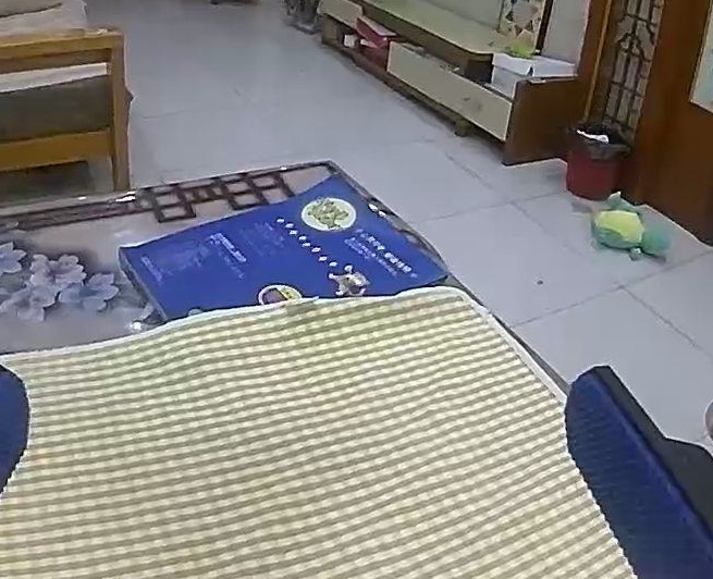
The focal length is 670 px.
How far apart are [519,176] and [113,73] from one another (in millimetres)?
1585

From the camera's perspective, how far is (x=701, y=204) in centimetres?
226.5

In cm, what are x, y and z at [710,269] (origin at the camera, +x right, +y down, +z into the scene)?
(125.9, -3.2, 215.0)

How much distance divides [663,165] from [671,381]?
106.3 centimetres

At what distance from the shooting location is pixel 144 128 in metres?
2.610

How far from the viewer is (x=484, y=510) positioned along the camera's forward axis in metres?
0.416

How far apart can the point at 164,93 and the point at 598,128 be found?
1952mm

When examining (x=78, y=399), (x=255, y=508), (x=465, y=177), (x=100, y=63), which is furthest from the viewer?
(x=465, y=177)

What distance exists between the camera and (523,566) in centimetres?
38.3

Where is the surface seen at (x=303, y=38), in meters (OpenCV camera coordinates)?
(-0.317, -1.536, 3.906)

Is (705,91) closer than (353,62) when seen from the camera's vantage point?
Yes

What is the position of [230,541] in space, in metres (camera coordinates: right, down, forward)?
(-0.072, 0.153, 0.378)

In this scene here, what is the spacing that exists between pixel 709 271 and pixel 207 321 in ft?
6.929

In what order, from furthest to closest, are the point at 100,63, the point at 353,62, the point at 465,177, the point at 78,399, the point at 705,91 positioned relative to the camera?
the point at 353,62
the point at 465,177
the point at 705,91
the point at 100,63
the point at 78,399

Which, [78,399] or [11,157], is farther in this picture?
[11,157]

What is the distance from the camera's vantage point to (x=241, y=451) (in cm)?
43.8

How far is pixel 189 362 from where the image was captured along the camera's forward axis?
49.3 centimetres

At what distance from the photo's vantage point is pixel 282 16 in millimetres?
4309

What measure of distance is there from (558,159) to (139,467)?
8.639 ft

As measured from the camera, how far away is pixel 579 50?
2622 mm

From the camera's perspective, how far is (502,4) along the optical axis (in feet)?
9.624

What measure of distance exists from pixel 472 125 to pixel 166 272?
2.551m

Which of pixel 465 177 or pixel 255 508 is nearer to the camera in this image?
pixel 255 508
